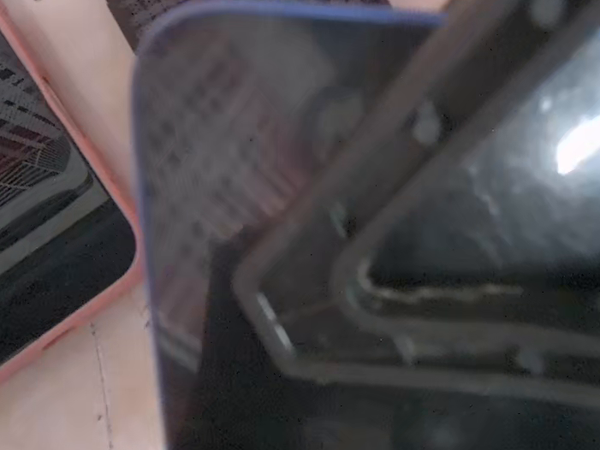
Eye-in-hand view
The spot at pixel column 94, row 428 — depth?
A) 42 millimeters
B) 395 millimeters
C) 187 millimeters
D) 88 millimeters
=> C
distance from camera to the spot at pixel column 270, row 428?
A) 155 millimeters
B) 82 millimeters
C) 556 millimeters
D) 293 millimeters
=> B
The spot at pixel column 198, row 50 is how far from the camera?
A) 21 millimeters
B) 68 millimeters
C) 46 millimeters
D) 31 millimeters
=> B
